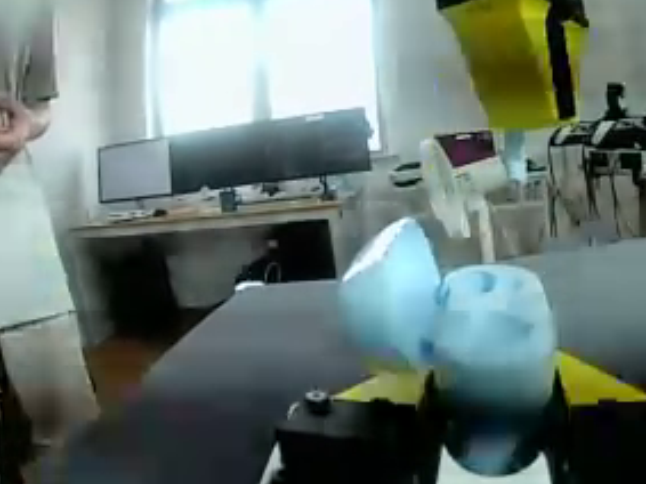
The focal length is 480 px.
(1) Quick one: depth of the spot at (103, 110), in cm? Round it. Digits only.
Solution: 292
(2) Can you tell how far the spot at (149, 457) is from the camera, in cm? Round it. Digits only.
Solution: 30
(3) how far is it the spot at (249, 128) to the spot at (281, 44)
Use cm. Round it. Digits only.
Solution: 67
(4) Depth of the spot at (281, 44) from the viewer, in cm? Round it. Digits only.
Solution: 281
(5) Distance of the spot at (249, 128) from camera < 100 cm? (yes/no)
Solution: no
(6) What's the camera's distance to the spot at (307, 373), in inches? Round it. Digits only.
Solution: 16
